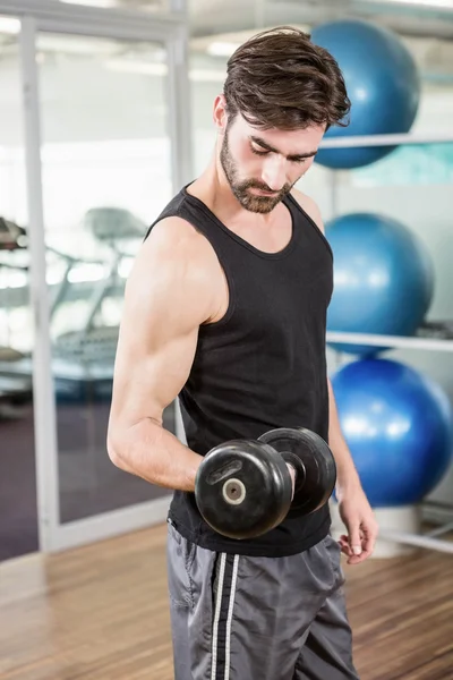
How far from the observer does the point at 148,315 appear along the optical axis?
124 centimetres

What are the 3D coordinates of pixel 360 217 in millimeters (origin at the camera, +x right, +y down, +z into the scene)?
(398, -364, 3025)

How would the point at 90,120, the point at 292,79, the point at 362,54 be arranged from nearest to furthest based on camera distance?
the point at 292,79, the point at 362,54, the point at 90,120

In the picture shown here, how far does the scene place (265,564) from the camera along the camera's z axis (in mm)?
1342

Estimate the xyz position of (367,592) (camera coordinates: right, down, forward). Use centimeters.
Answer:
(40, 72, 291)

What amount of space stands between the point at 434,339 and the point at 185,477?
1.84 meters

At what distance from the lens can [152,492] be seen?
371cm

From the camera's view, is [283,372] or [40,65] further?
[40,65]

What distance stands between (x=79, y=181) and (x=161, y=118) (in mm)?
440

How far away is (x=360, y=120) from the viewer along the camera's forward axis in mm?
2930

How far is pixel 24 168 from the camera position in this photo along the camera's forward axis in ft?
10.7

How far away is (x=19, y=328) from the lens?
3.78 metres

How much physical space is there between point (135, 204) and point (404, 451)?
52.7 inches

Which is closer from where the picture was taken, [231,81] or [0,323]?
[231,81]

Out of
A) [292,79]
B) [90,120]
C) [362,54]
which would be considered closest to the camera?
[292,79]

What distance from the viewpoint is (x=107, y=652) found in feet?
8.42

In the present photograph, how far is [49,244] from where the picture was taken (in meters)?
3.36

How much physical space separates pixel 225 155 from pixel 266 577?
1.80 feet

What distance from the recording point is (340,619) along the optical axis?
1435 mm

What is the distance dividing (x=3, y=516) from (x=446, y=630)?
1.70 m

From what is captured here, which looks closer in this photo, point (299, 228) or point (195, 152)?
point (299, 228)

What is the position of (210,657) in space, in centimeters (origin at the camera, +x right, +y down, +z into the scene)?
(-2, 42, 134)

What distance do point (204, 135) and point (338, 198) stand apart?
1.91 feet
